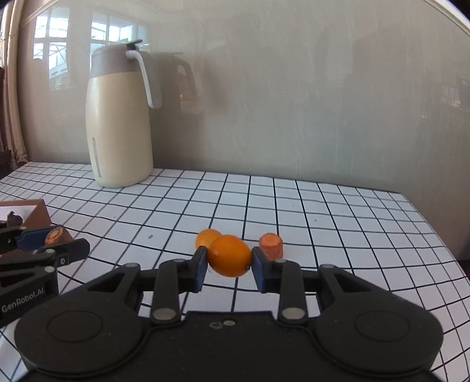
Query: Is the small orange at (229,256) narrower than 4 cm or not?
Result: yes
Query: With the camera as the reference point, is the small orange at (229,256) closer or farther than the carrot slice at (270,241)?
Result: closer
